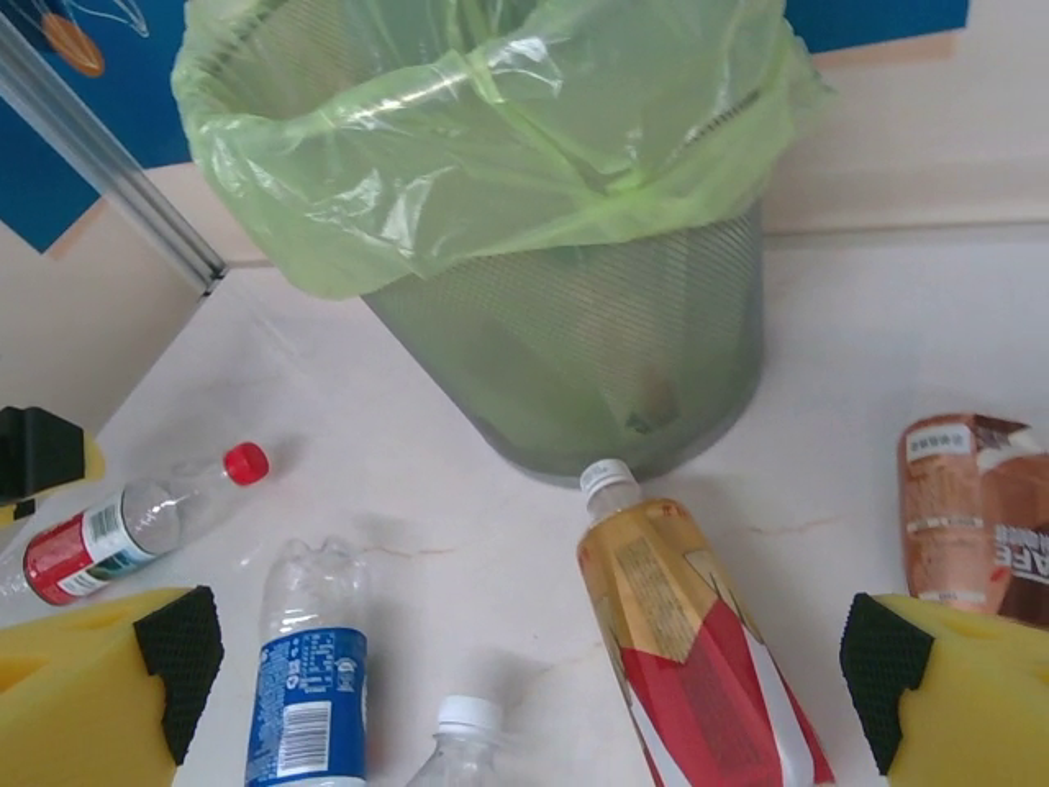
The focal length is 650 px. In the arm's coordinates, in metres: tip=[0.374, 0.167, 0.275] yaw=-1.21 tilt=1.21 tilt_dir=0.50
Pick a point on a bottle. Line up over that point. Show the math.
Bottle: pixel (312, 689)
Spot straight below the gripper: below the picture
Offset right in the picture: about -0.197 m
Offset up in the picture: about 0.067 m
Picture right, in the arm's axes = (cos(yaw), sin(yaw)) = (cos(-1.21), sin(-1.21)) = (0.353, -0.936)
Picture up, in the arm's axes = (-sin(yaw), cos(yaw)) = (0.936, 0.353)
Move = offset right * picture right + offset up * picture up = -0.197 * (0.353, -0.936) + 0.067 * (0.936, 0.353) = (-0.007, 0.208) m
Target = tip + move = (0.374, 0.167) + (-0.007, 0.208) = (0.367, 0.375) m
Distance to move = sqrt((-0.007)^2 + 0.208^2) = 0.208 m
Already lined up (within 0.02 m)? 0.208 >= 0.02, so no
